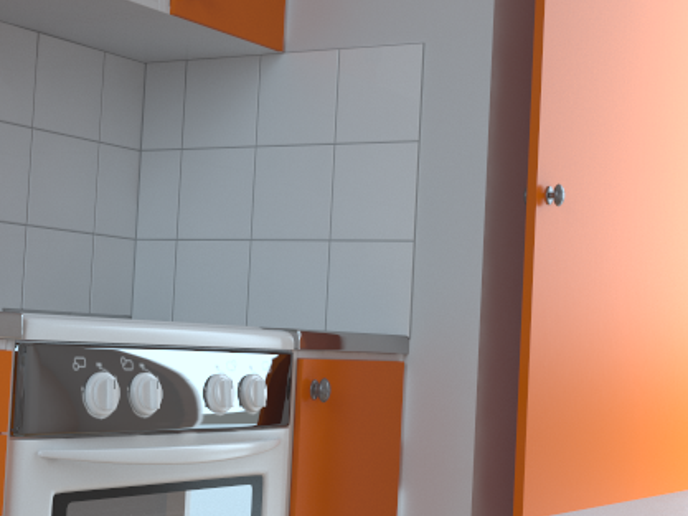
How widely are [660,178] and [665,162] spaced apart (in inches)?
1.7

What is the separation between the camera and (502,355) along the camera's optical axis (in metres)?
2.71

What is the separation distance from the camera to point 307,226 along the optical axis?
285 centimetres

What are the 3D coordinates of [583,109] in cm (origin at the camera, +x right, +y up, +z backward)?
(45, 28, -271)

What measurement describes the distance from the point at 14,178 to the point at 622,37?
120cm

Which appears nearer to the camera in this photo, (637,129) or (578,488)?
(578,488)

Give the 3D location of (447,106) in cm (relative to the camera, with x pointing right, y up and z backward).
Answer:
(19, 28, -270)

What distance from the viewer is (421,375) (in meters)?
2.69

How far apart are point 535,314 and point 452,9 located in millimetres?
595

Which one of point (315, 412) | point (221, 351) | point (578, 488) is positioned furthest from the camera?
point (578, 488)

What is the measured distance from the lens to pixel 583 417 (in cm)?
272

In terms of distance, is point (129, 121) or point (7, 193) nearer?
point (7, 193)

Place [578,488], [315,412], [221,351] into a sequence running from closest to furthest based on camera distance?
[221,351] → [315,412] → [578,488]

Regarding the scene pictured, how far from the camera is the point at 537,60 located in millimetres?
2597

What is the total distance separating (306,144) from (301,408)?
0.65 m

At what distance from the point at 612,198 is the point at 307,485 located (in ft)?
2.79

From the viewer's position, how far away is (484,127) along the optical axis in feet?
8.72

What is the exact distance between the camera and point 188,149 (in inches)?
119

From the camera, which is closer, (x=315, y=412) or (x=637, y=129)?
(x=315, y=412)

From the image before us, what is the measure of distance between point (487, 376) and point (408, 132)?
1.58 feet

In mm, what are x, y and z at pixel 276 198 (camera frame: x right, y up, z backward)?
(-132, 117, -2891)

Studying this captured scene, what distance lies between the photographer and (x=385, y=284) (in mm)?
2740

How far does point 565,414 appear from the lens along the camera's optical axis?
266 cm
